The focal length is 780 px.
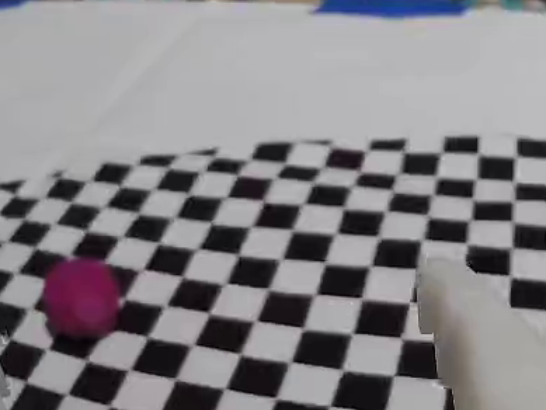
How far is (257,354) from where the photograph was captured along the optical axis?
0.975 feet

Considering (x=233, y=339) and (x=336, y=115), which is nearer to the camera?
(x=233, y=339)

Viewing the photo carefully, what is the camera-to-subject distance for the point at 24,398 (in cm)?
28.2

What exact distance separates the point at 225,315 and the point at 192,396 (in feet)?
0.156

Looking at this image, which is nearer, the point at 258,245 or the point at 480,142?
the point at 258,245

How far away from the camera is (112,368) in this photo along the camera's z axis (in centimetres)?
29.5

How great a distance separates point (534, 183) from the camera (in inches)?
14.71

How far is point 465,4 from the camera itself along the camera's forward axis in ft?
1.887

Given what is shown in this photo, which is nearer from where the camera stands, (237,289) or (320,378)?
(320,378)

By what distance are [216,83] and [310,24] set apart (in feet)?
0.362

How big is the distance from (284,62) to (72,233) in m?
0.211

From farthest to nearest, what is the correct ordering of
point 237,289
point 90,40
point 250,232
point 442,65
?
point 90,40 → point 442,65 → point 250,232 → point 237,289

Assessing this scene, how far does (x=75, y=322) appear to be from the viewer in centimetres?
29.3

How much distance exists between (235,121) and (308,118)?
4.3 cm

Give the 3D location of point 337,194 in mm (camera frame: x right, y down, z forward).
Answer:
(32, -5, 379)

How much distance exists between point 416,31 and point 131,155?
9.27 inches

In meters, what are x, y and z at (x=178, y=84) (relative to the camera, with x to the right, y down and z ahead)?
(-0.062, -0.078, 0.498)

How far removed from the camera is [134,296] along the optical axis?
1.087 ft

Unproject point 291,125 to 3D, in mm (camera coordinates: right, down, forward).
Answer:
(10, -46, 443)

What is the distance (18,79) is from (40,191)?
163 mm

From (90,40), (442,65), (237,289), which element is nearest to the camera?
(237,289)

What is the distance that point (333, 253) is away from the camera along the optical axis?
0.343 meters

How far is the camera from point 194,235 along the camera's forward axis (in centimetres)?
36.4
